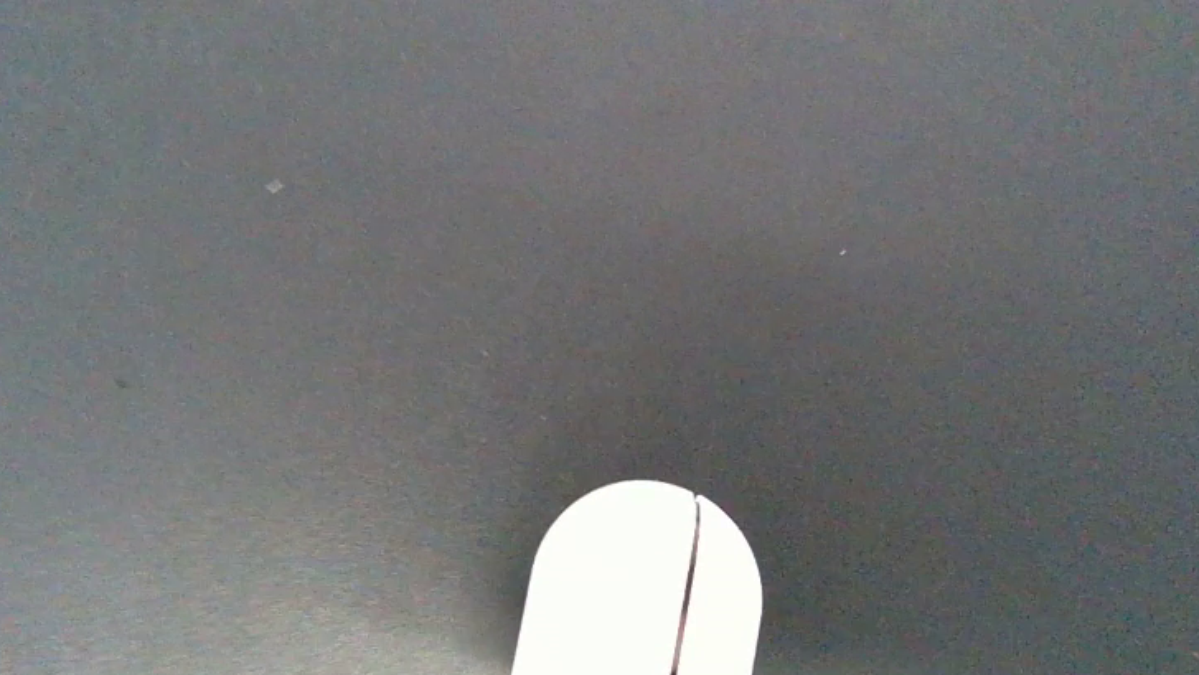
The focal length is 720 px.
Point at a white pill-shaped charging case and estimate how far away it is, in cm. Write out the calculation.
Pixel: (644, 598)
Endpoints: (521, 627), (752, 664)
Apparent size = sqrt((752 - 521)^2 + (664 - 627)^2) = 234 px
True size: about 4.1 cm
Distance = focal length * true size / apparent size = 720 * 4.1 / 234 = 12.6 cm
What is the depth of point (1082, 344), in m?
0.141
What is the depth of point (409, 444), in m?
0.148
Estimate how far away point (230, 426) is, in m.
0.152
